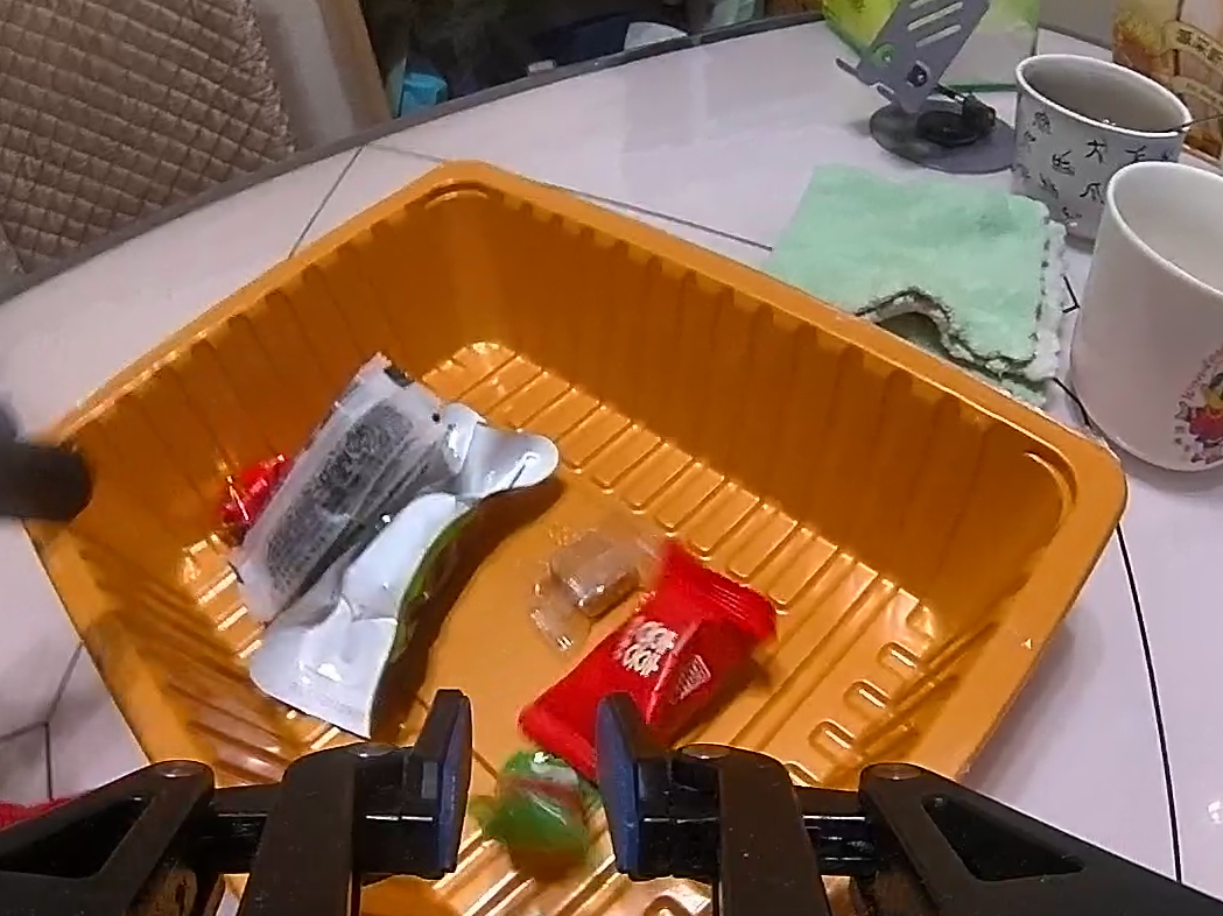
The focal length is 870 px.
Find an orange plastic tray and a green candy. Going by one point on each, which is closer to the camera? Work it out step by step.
Orange plastic tray: at (777, 350), depth ≈ 24.6 cm
Green candy: at (539, 807), depth ≈ 20.5 cm
Depths: 20.5 < 24.6
Closer: green candy
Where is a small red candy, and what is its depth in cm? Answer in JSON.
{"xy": [255, 495], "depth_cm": 29.1}
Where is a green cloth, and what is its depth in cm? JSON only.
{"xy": [933, 256], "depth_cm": 30.9}
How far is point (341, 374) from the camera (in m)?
0.323
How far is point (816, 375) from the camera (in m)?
0.239
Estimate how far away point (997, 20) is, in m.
0.401
